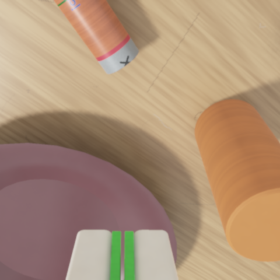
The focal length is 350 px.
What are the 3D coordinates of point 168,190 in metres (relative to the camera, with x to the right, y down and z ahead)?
(0.017, 0.031, 0.211)

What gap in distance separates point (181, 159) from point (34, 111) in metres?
0.09

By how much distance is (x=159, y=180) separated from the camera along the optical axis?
0.21m

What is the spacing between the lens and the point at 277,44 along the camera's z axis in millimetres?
168

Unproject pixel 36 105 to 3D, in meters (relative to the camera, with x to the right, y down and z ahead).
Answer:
(-0.054, -0.018, 0.182)

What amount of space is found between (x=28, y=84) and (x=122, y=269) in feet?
0.45

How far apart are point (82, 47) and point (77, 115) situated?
3.7 cm

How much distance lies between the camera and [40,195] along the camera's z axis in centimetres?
20.7

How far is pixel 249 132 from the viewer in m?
0.15

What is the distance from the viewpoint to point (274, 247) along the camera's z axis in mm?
130

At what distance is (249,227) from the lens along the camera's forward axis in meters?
0.12

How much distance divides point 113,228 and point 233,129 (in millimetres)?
107

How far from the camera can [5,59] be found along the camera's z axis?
0.17 m

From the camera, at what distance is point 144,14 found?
160 millimetres

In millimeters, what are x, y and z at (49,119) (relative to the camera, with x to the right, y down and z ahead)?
(-49, -11, 186)

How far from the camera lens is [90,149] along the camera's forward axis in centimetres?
19.6
